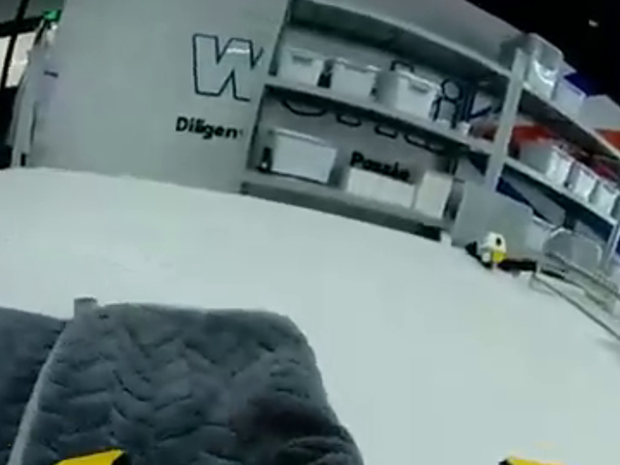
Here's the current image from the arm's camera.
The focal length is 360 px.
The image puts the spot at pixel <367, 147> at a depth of two hundred sixty-four centimetres.
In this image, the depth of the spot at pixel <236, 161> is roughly two hundred fifty-eight centimetres.
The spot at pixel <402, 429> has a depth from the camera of twenty-two centimetres.
